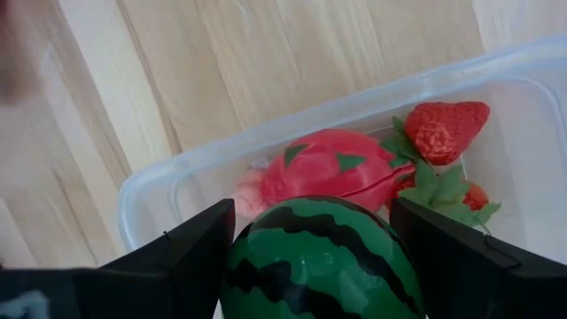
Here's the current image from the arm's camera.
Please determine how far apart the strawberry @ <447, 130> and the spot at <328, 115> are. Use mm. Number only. 65
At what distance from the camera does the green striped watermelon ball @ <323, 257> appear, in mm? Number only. 67
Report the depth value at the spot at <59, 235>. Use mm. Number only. 244
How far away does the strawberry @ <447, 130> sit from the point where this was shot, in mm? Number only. 129
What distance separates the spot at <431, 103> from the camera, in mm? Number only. 138
